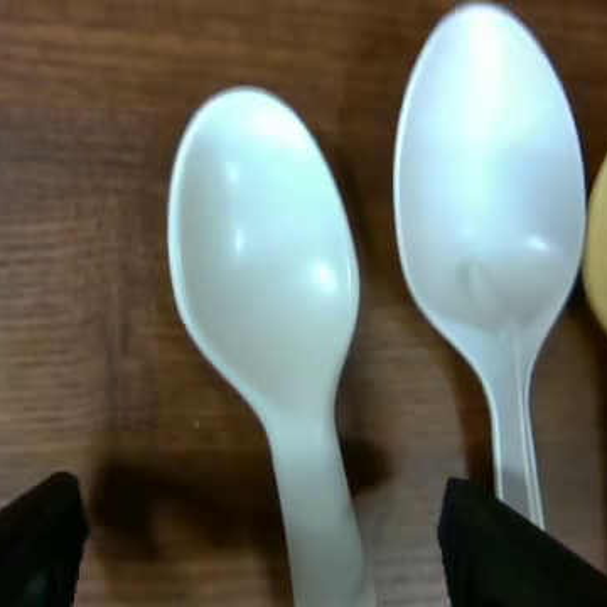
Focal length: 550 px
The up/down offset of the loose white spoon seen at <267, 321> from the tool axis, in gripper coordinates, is 2.9 cm up.
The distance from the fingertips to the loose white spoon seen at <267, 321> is 3.2 cm.
